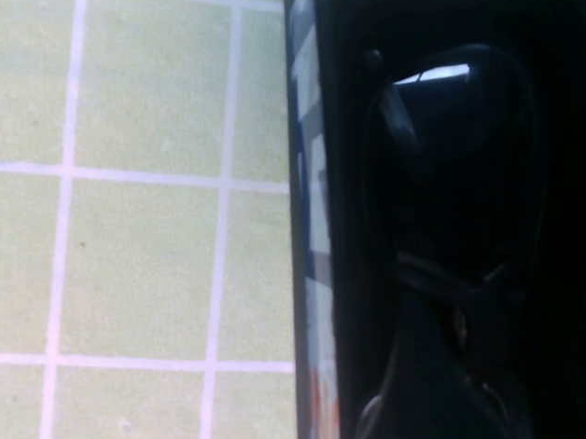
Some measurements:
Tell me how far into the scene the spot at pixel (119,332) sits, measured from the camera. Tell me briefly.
From where the picture was taken, the spot at pixel (119,332) is about 14.8 centimetres away.
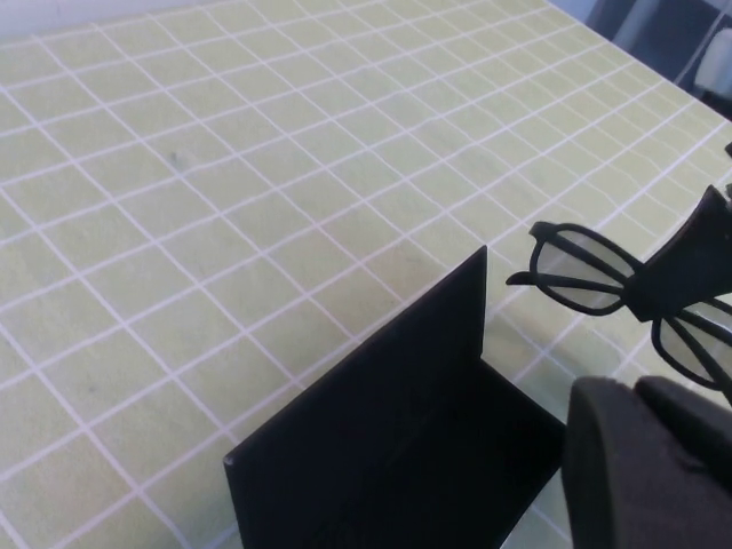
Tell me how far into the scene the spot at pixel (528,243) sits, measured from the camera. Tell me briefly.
From where the picture was taken, the spot at pixel (528,243) is about 49.6 centimetres away.
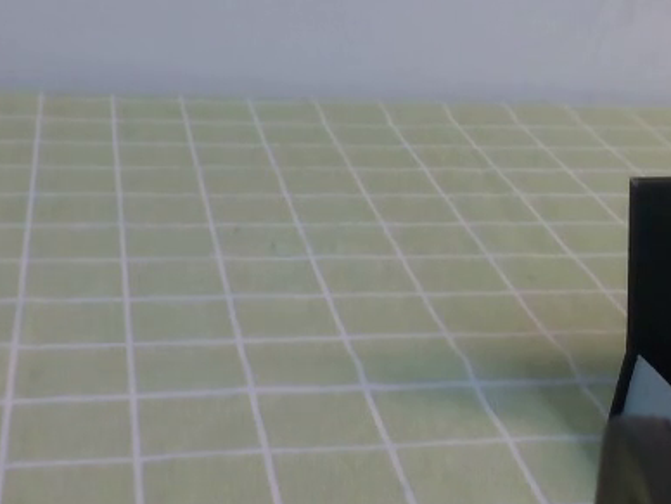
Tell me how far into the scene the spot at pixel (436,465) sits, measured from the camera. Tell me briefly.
From where the picture was taken, the spot at pixel (436,465) is about 41.4 centimetres away.
